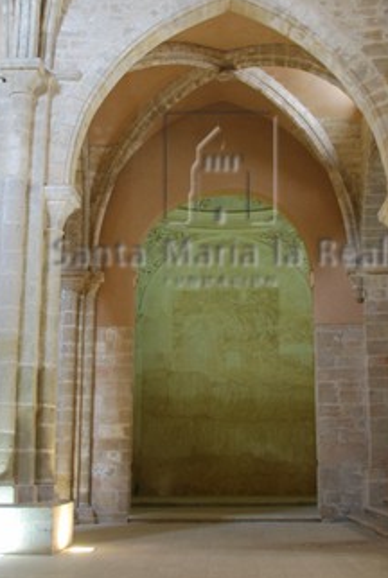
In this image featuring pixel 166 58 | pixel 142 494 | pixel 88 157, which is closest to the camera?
pixel 166 58

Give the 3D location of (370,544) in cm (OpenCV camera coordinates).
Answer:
(210, 302, 1044)

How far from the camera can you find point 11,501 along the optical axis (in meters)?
9.73

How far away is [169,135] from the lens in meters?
17.2

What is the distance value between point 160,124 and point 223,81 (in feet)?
5.09

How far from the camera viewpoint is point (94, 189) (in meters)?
16.5

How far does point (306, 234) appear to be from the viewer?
16834 millimetres

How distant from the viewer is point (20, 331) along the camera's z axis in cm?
1029

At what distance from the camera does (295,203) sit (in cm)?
1697

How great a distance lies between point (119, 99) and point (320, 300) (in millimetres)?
5393

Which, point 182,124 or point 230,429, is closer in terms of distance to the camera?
point 182,124

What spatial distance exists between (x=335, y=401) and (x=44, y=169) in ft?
25.6

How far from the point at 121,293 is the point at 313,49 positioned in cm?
701

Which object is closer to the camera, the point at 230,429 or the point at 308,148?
the point at 308,148

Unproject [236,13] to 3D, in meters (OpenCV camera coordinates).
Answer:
(0.62, -4.03, 12.25)

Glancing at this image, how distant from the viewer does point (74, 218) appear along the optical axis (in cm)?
1659

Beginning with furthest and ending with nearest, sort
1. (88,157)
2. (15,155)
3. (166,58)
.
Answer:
(88,157) → (166,58) → (15,155)

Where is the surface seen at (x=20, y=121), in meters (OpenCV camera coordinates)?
(-2.16, -2.10, 10.63)

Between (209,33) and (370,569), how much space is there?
28.9ft

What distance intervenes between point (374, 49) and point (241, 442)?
41.8 feet

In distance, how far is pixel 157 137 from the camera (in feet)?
56.3

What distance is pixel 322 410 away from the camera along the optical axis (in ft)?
52.7
